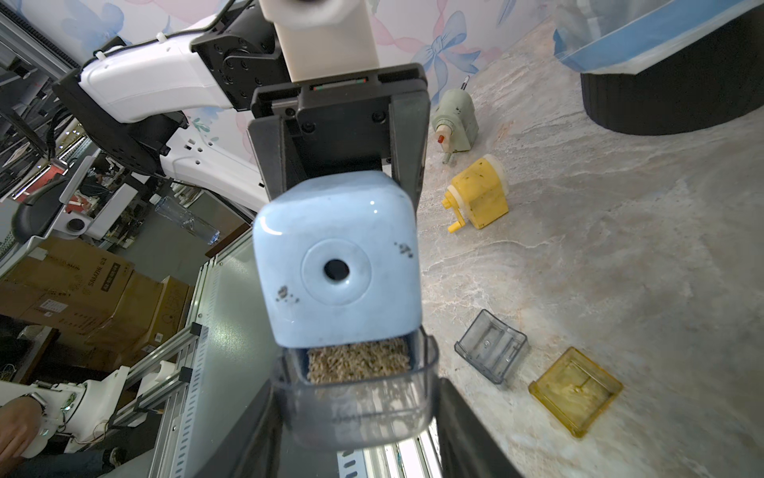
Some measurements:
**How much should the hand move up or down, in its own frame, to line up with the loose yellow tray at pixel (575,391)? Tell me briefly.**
15.3 centimetres down relative to the gripper axis.

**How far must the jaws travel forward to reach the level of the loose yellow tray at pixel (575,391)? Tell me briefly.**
Still 11.1 centimetres.

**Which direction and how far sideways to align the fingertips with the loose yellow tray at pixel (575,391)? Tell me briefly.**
Should be 20.4 centimetres right.

